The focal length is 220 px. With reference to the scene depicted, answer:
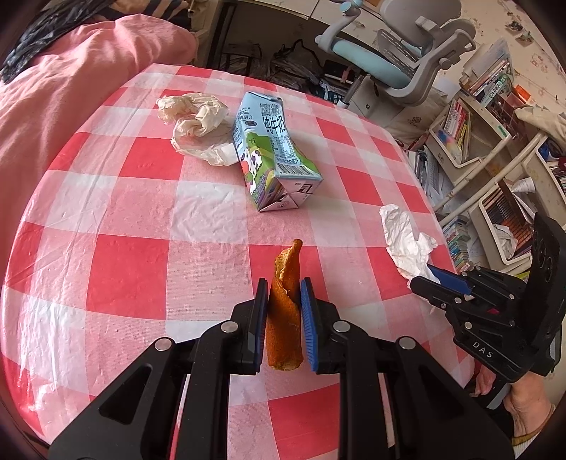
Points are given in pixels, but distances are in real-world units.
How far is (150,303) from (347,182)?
0.227 meters

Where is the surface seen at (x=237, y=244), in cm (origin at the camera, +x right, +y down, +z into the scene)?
(-3.2, 1.0, 15.2)

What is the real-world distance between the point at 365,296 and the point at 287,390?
99 millimetres

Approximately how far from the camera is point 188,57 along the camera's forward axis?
1.208ft

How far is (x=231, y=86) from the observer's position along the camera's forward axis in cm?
26.8

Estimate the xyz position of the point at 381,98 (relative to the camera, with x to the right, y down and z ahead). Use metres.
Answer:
(0.478, -0.629, 0.826)

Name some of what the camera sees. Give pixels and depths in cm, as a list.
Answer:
- orange peel (284,311): 10.8 cm
- checkered desk (141,230): 12.9 cm
- dented milk carton (272,152): 16.2 cm

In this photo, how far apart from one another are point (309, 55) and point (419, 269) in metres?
1.574

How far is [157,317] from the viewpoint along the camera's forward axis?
10.6 cm

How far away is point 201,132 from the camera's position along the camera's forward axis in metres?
0.176

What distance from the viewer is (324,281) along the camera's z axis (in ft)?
0.532

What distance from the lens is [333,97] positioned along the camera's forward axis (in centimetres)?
117.2

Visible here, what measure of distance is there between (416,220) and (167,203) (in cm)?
29.3

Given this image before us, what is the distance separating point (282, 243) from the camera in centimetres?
16.7

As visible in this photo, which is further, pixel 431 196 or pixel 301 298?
pixel 431 196

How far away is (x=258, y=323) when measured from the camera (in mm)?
81

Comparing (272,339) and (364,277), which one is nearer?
(272,339)

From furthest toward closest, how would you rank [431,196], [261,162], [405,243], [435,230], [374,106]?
1. [374,106]
2. [431,196]
3. [435,230]
4. [405,243]
5. [261,162]
